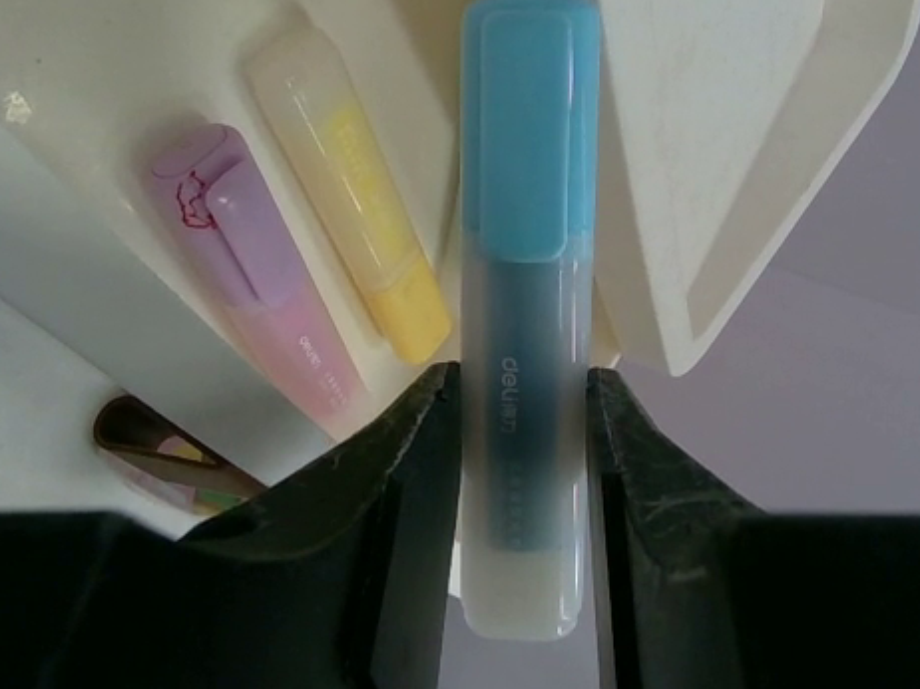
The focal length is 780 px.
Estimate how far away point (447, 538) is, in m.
0.12
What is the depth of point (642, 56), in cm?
16.1
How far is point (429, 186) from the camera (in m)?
0.26
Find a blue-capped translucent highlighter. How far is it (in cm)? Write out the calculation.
Position in the image: (530, 40)
Endpoints: (462, 315), (590, 315)
Size in pixels = 590 - 462 = 128 px
Real size ≈ 2.2 cm
Depth = focal length × real size / size in pixels = 780 × 2.2 / 128 = 13.4 cm
